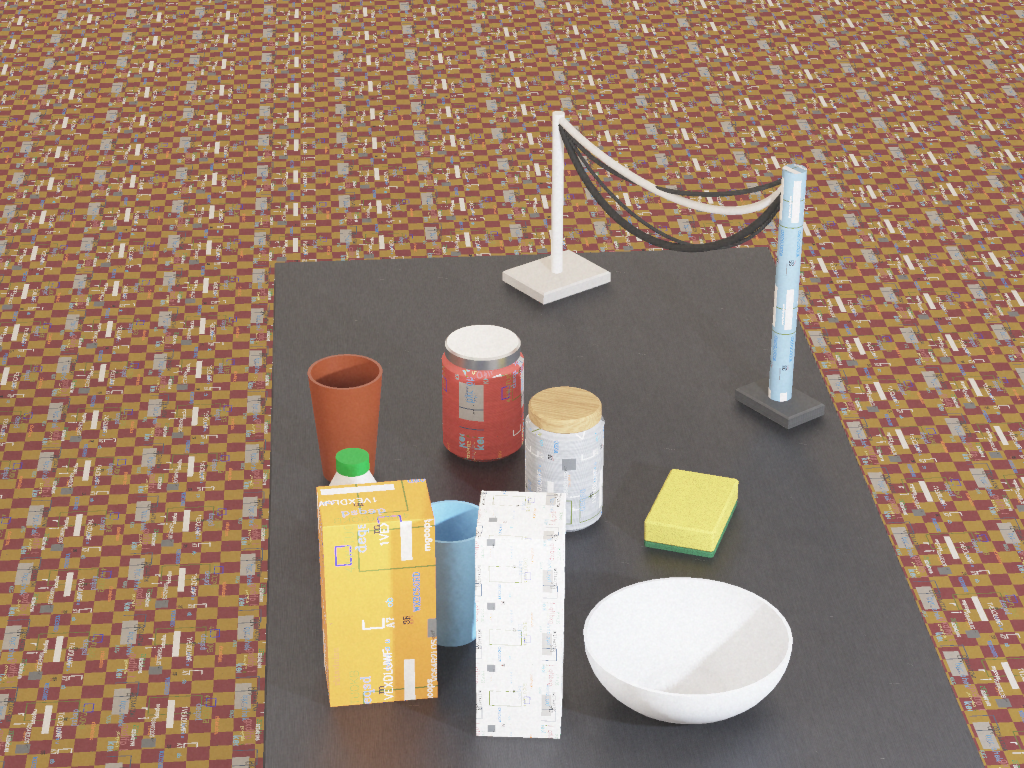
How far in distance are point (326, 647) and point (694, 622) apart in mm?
327

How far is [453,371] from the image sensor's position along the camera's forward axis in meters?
2.293

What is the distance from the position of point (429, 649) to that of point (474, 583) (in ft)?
0.292

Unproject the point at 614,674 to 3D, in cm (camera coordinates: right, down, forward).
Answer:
(8.4, 23.9, 191.2)

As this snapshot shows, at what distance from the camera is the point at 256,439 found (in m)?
3.729

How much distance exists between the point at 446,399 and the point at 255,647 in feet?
3.314

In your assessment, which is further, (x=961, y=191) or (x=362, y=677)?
(x=961, y=191)

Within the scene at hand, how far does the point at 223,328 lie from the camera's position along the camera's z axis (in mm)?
4072

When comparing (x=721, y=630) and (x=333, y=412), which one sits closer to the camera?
(x=721, y=630)

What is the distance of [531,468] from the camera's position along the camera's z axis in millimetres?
2197

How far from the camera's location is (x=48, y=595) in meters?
3.332

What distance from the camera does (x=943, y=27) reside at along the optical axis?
5439 mm

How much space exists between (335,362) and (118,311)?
191.5 centimetres

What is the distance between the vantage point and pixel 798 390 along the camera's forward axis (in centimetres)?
243.6

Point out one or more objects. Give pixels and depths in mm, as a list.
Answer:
- jar (566,451): 2168 mm
- box (520,613): 1875 mm

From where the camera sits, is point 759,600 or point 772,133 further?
point 772,133

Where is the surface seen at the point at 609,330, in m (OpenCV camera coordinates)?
(0.109, -0.060, 2.589)

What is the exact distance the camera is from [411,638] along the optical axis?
1950 mm
